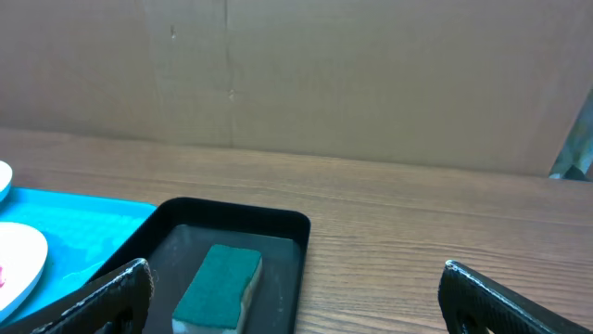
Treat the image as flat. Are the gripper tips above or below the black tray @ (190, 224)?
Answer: In the image, the gripper tips are below the black tray @ (190, 224).
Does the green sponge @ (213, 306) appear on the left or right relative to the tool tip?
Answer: Horizontally, the green sponge @ (213, 306) is offset from the gripper to the left.
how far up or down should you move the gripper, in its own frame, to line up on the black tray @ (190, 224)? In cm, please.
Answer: The up/down move of the end effector in its own frame that lines it up with the black tray @ (190, 224) is 16.2 centimeters down.
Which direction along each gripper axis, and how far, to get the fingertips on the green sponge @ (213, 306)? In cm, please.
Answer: Measured from the fingertips in the gripper's frame, the green sponge @ (213, 306) lies 6.9 centimeters to the left, 14.4 centimeters down and 11.0 centimeters forward.
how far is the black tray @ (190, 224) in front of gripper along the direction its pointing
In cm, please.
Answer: The gripper's remaining advance to be level with the black tray @ (190, 224) is 25.4 centimeters.
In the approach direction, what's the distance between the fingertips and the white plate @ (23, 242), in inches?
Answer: The forward offset of the white plate @ (23, 242) from the gripper's fingertips along the tool axis is 7.8 inches.
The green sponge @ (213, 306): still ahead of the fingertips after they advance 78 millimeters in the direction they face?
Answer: Yes
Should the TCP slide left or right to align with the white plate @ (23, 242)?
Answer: Measured against the claw, the white plate @ (23, 242) lies left.
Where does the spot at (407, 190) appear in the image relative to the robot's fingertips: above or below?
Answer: In the image, the spot at (407, 190) is above the robot's fingertips.
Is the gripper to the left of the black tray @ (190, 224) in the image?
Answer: No
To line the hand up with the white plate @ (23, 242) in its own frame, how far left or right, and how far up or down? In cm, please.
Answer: The alignment correction needed for the white plate @ (23, 242) in the gripper's frame is 30.9 centimeters to the left and 14.9 centimeters down.
